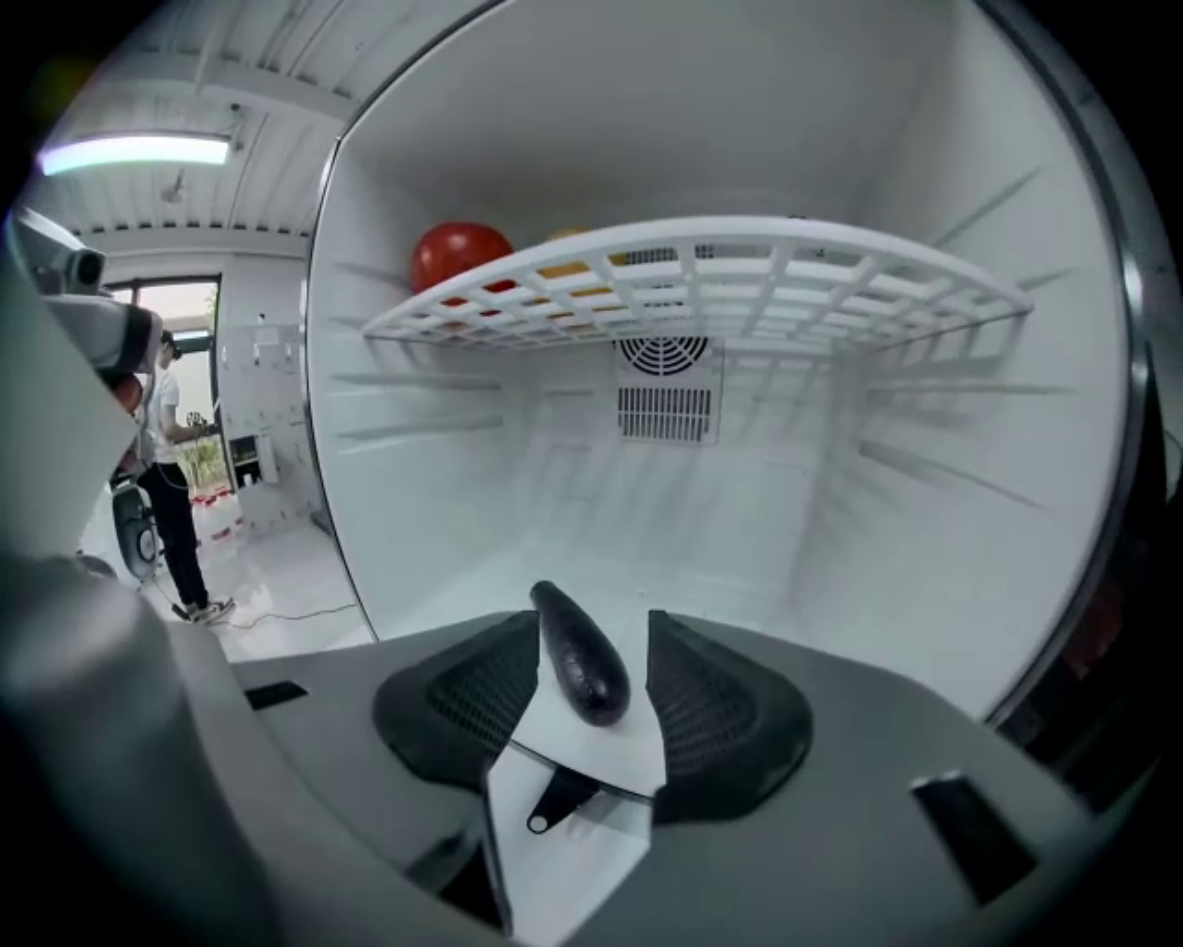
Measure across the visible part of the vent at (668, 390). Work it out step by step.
True size: about 9.6 cm
Edges: (617, 392), (719, 389)
Size in the image = sqrt((719 - 617)^2 + (392 - 389)^2) = 102 px
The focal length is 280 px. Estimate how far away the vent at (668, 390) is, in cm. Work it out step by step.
Depth = focal length * true size / size in the image = 280 * 9.6 / 102 = 26.4 cm
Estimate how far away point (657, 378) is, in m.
0.252
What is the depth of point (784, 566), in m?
0.241
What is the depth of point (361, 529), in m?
0.176
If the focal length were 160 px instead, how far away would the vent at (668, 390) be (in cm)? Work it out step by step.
Depth = focal length * true size / size in the image = 160 * 9.6 / 102 = 15.1 cm
